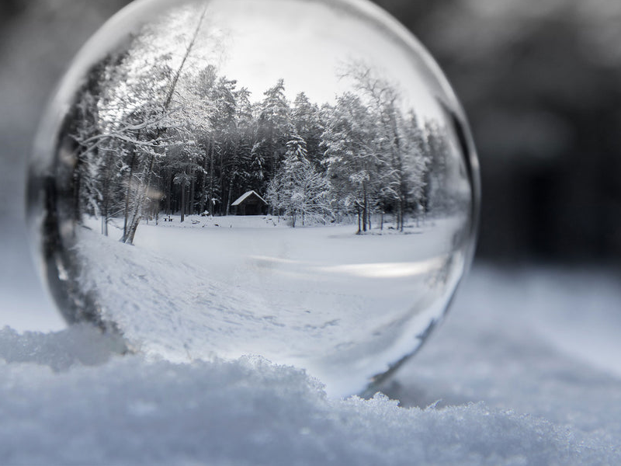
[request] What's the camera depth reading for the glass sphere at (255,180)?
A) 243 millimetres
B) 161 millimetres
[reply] B) 161 millimetres
